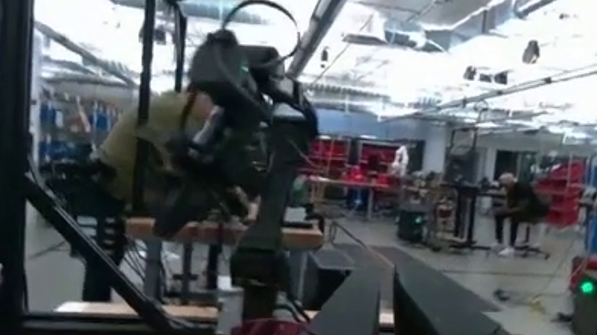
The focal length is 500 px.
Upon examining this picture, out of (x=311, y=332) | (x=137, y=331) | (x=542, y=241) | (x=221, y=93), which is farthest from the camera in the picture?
(x=542, y=241)

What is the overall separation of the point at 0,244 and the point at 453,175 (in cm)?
500.8

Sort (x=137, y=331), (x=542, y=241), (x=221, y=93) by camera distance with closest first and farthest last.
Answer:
1. (x=221, y=93)
2. (x=137, y=331)
3. (x=542, y=241)

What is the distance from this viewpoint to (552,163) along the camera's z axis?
508.6 cm

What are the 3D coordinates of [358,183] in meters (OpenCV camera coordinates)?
(0.650, 0.175, 5.283)

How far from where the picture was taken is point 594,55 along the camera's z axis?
5045mm

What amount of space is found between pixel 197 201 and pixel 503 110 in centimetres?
534.2

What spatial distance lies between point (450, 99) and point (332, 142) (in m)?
1.373

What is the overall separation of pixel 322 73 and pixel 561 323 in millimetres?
3393

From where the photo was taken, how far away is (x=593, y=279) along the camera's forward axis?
3125 millimetres

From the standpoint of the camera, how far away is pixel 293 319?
2.425 ft

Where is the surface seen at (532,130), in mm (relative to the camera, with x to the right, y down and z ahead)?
(2564, -412, 5263)

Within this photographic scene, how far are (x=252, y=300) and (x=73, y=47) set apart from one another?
476.7 cm

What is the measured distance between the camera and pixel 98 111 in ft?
15.757

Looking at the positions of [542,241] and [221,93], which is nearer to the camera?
[221,93]

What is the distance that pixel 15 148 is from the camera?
0.715 metres

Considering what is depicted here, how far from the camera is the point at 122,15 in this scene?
4.876 meters

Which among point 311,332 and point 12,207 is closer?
point 311,332

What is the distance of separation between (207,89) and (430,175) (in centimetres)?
496.4

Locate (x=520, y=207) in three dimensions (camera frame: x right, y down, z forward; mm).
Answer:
(2323, 419, 4991)

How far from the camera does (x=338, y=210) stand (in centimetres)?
524.8

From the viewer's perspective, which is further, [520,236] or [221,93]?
[520,236]

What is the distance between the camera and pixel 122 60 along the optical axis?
15.974ft
